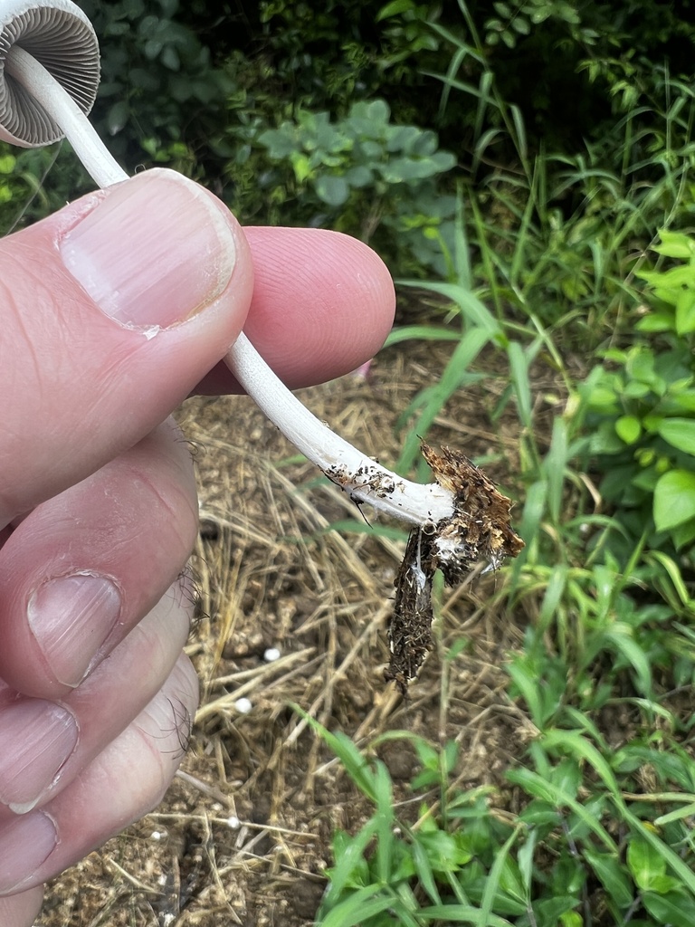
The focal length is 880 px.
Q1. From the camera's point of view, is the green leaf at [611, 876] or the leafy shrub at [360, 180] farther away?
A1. the leafy shrub

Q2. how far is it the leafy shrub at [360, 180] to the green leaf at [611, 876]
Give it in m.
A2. 0.831 m

